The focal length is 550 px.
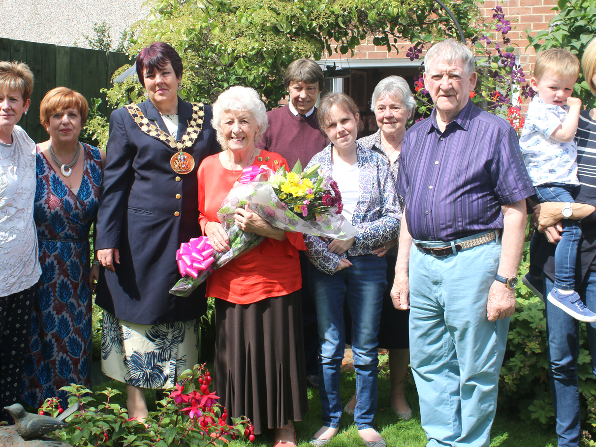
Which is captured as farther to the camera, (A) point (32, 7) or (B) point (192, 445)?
(A) point (32, 7)

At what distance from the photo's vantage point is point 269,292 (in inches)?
115

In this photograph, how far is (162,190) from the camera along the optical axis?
3000 mm

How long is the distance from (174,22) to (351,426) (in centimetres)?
333

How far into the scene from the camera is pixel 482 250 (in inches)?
100

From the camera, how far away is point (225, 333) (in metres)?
3.00

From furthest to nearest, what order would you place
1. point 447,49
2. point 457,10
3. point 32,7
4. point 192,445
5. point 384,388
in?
point 32,7 > point 457,10 > point 384,388 > point 447,49 > point 192,445

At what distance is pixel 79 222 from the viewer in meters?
3.09

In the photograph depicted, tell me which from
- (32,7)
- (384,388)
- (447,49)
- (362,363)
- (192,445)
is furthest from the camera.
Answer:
(32,7)

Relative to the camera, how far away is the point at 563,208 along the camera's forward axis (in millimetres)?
2576

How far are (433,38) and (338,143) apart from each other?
2.10 meters

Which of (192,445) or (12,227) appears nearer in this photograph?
(192,445)

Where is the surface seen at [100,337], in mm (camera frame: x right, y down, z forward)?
(-1753, 1014, 4856)

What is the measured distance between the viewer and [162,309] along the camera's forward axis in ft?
9.97

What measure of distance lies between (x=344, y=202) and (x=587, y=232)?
4.02ft

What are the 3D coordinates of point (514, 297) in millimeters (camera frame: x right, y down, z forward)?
(1015, 345, 2559)

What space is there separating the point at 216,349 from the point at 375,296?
94 cm

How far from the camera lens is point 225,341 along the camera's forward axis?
9.84 ft

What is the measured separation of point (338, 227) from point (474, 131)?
81 centimetres

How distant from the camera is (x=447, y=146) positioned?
261 cm

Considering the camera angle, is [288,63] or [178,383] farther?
[288,63]

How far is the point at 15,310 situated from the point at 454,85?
2.47 m

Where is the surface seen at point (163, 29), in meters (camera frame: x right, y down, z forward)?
(-1.12, -1.61, 4.54)
